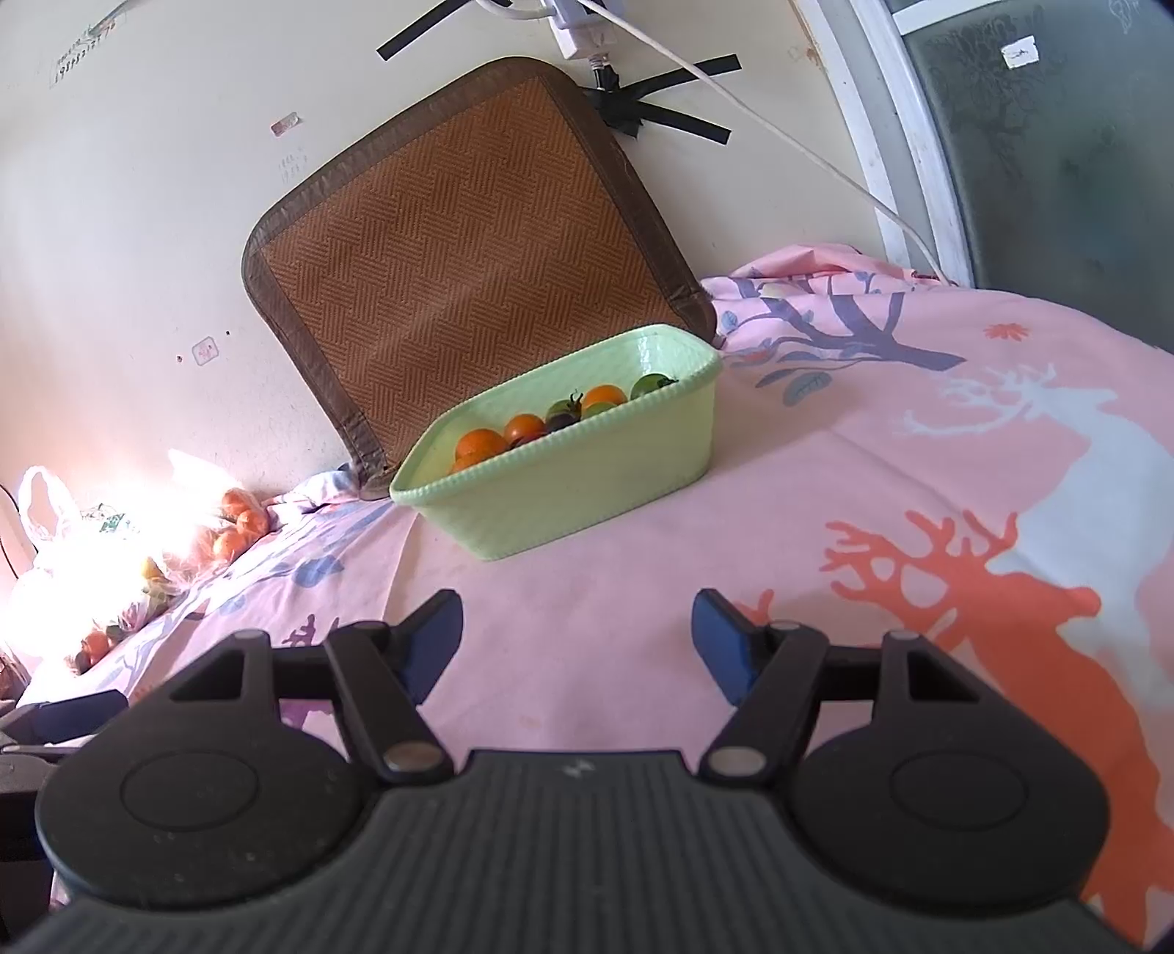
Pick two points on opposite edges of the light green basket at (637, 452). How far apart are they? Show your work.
True span ≈ 14.4 cm
Edge pixels: (414, 508), (714, 385)
Span in the image = sqrt((714 - 414)^2 + (508 - 385)^2) = 324 px
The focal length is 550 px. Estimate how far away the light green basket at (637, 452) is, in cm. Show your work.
Depth = focal length * true span / span in the image = 550 * 14.4 / 324 = 24.4 cm
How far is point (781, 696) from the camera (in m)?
0.069
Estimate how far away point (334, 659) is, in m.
0.079
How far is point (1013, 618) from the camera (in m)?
0.116
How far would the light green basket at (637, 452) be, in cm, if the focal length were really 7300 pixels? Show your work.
Depth = focal length * true span / span in the image = 7300 * 14.4 / 324 = 324.4 cm
